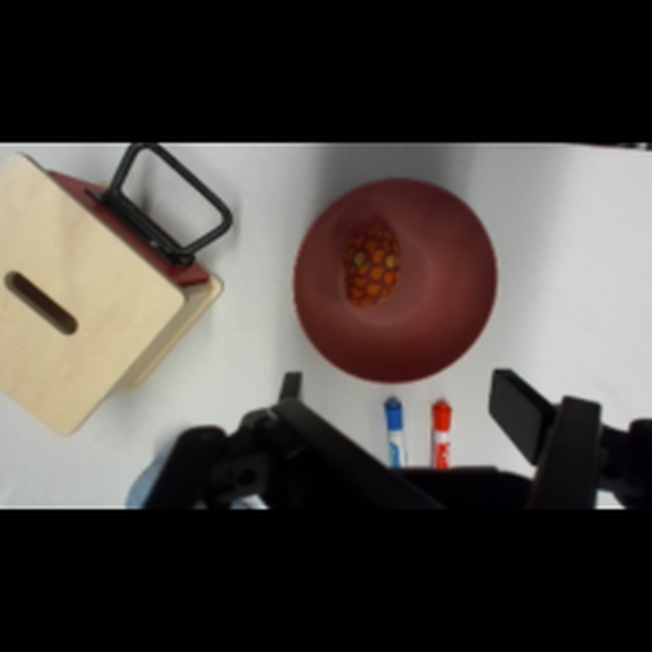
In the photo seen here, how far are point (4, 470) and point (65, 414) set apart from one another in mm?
221

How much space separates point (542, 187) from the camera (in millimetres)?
345

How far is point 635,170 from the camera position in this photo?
1.123 ft

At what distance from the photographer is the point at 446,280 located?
1.147 ft

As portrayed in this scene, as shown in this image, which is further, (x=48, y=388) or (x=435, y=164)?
(x=435, y=164)

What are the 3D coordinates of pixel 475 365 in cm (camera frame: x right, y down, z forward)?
(15.8, 3.7, 37.5)

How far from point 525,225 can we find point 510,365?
0.473ft

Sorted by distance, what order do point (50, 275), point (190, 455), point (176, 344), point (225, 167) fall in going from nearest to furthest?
1. point (190, 455)
2. point (50, 275)
3. point (225, 167)
4. point (176, 344)

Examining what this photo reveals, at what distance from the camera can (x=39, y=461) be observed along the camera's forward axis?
0.391 meters

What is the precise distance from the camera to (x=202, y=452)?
92mm

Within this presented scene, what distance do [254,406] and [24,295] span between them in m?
0.218

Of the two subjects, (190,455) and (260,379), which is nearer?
(190,455)

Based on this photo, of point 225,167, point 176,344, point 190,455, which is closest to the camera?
point 190,455

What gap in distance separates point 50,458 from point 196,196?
0.331 metres

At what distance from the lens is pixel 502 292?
1.189ft

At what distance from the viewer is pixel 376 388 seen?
0.379 metres

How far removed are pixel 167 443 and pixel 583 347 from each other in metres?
0.460

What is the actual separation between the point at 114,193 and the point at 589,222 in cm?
43.9

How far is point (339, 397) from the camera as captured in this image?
38.1cm

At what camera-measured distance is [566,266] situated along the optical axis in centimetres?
35.8

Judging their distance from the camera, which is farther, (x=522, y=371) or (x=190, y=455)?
(x=522, y=371)

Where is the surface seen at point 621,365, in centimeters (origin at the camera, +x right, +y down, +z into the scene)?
(31.4, 3.7, 37.5)

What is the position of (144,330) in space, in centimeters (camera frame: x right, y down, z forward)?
(-13.5, 0.0, 25.9)
